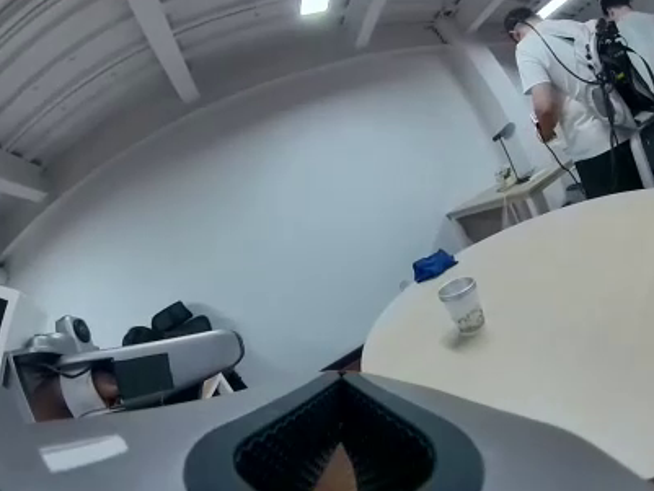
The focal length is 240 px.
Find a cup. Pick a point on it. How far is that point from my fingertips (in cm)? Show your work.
Where the fingertips would meet: pixel (334, 373), depth: about 10.7 cm
Cup: pixel (460, 307), depth: about 40.3 cm
Forward = object depth - fingertip depth = 40.3 - 10.7 = 29.6 cm
Right of the fingertips: about 20.1 cm
Down from the fingertips: about 3.3 cm
Total distance = sqrt(forward^2 + right^2 + down^2) = sqrt(29.6^2 + 20.1^2 + 3.3^2) = 35.9 cm
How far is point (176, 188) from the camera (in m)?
1.73
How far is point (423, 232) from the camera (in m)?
2.18
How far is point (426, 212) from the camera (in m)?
2.19
